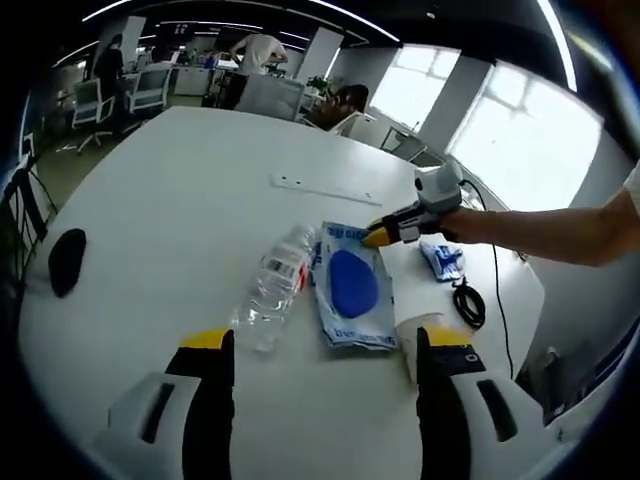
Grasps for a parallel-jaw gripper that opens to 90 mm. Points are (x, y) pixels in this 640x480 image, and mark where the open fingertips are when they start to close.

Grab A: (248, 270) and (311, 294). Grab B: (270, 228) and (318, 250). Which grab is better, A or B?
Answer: A

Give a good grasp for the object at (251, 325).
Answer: [[259, 257], [312, 285]]

